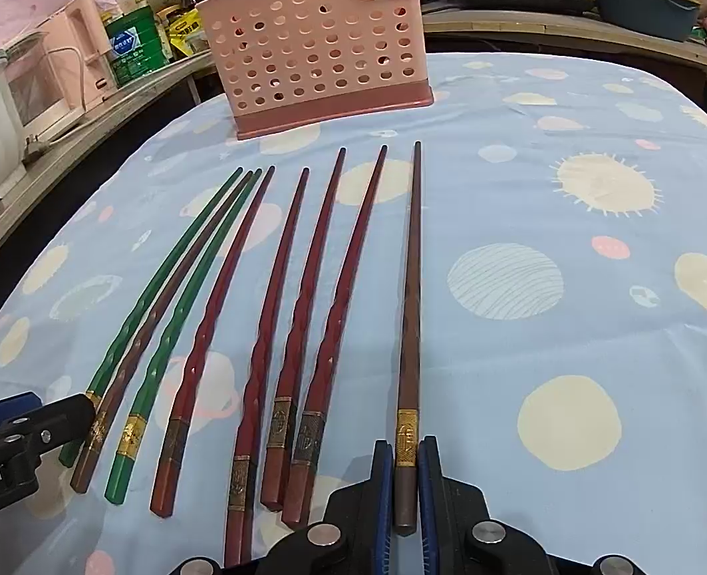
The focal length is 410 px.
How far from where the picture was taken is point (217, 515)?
0.396ft

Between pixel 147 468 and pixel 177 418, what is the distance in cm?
2.5

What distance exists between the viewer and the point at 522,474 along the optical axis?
0.107 metres

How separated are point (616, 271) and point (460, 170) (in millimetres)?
114

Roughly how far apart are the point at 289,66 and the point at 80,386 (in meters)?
0.289

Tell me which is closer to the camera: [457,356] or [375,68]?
[457,356]

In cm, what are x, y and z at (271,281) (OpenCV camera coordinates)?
(-3.9, -0.4, 19.6)

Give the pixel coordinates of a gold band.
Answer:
[408,424]

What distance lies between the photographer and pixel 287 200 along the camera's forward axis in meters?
0.253

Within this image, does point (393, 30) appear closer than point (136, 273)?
No

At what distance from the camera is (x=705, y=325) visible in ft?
0.405

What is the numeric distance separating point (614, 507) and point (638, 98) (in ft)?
1.302

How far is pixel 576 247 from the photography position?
17.0cm

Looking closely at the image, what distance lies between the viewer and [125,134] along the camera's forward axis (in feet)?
1.682

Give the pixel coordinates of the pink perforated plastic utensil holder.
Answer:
(316, 48)

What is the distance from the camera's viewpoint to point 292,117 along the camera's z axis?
13.84 inches

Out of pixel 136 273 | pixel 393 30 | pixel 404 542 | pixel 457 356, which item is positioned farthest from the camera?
pixel 393 30

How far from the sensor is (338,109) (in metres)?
0.343

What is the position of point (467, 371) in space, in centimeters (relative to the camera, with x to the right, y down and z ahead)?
(4.0, 2.9, 13.9)
